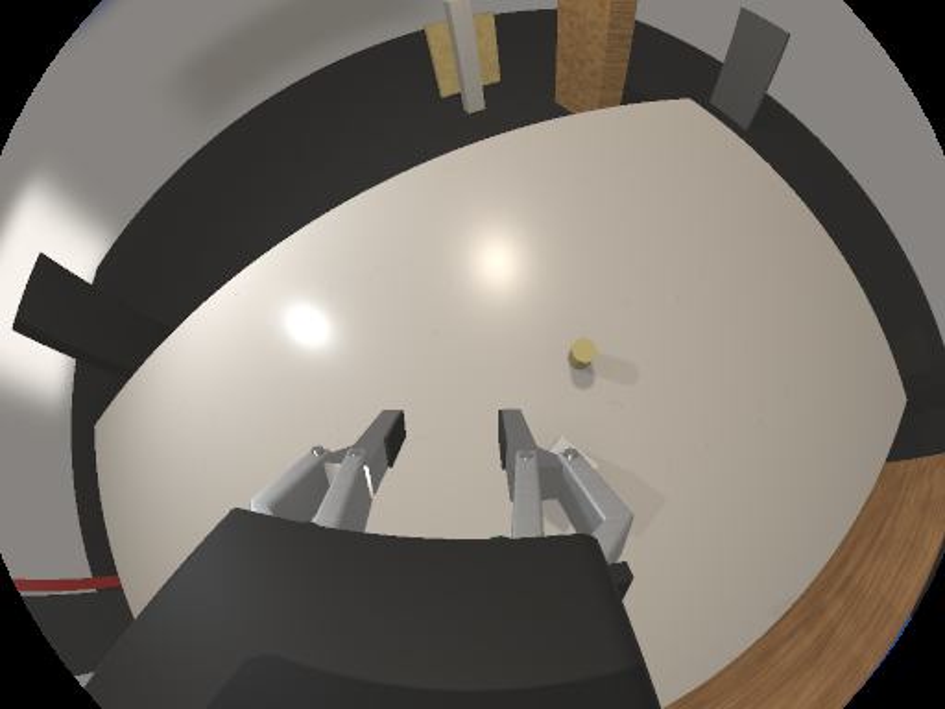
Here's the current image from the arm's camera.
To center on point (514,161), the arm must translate right.
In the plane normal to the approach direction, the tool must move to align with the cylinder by 10 cm right and 0 cm up.
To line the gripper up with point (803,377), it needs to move 42 cm right.
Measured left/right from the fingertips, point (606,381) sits 13 cm right.
